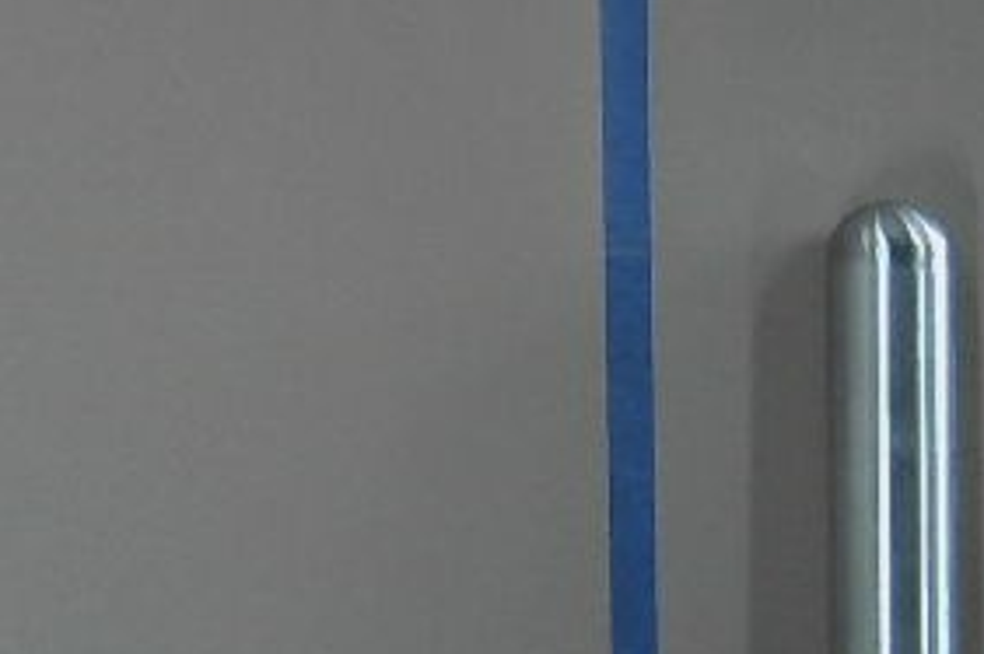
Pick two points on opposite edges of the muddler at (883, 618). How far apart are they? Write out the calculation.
Actual span ≈ 2.7 cm
Opposite edges: (835, 619), (961, 618)
Apparent span = sqrt((961 - 835)^2 + (619 - 618)^2) = 126 px
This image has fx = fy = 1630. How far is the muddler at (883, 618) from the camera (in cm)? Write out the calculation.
Depth = focal length * actual span / apparent span = 1630 * 2.7 / 126 = 34.9 cm
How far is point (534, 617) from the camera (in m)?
0.344
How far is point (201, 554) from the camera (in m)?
0.344
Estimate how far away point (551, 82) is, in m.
0.342
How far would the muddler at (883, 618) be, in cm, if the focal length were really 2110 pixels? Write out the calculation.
Depth = focal length * actual span / apparent span = 2110 * 2.7 / 126 = 45.2 cm
